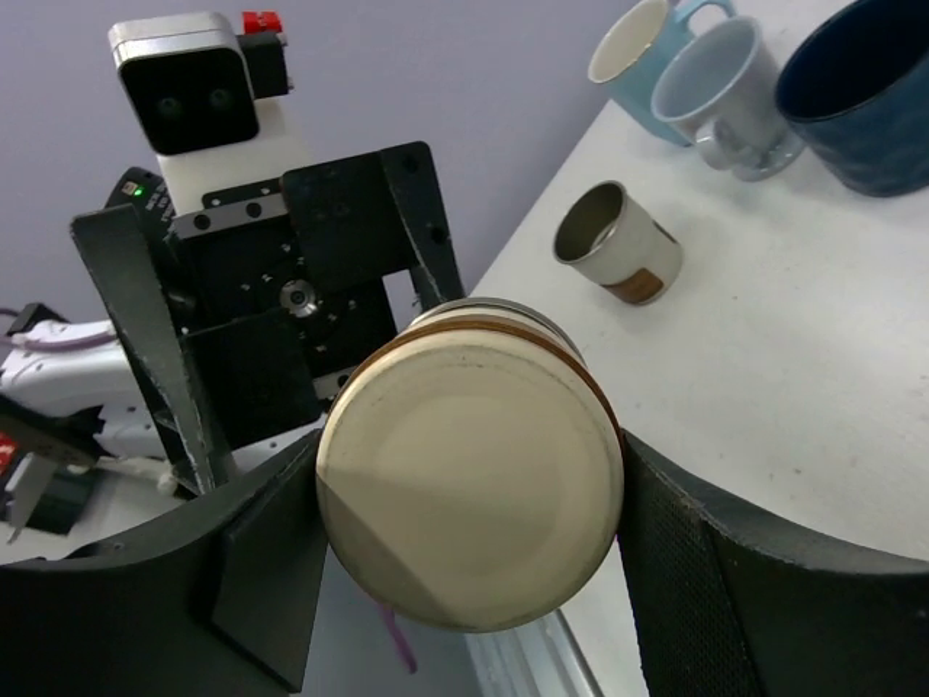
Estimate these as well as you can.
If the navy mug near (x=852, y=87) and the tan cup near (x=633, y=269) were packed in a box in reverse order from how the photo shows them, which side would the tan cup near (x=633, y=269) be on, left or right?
Right
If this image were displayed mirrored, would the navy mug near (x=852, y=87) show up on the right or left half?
Left
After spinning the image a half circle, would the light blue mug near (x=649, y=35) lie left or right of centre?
Left
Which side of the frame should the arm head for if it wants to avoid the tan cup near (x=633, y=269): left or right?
Left
